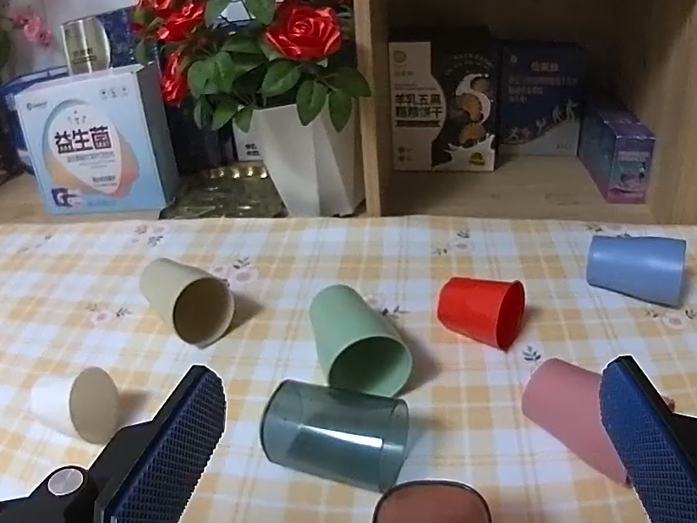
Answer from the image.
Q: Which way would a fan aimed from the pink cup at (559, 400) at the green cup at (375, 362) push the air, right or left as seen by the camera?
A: Left
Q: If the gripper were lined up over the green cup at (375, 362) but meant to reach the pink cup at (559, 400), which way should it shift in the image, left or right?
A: Right
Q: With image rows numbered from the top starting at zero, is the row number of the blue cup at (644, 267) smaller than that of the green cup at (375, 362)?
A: Yes
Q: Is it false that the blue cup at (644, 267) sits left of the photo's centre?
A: Yes
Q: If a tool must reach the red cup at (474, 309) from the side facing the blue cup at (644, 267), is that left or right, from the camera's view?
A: Right
